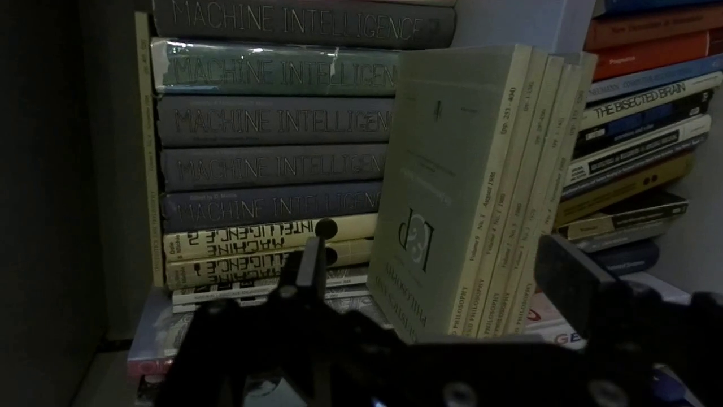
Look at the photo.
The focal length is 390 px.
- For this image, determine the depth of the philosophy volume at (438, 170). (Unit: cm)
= 27.9
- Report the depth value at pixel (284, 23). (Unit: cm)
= 32.1
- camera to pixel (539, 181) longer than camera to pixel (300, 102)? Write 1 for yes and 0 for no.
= 0
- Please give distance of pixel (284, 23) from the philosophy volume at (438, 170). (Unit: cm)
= 17.8
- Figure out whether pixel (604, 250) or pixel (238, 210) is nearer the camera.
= pixel (238, 210)
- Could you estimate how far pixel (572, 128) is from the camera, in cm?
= 22.9
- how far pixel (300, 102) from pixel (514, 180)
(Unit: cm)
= 19.7
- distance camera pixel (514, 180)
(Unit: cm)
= 23.1
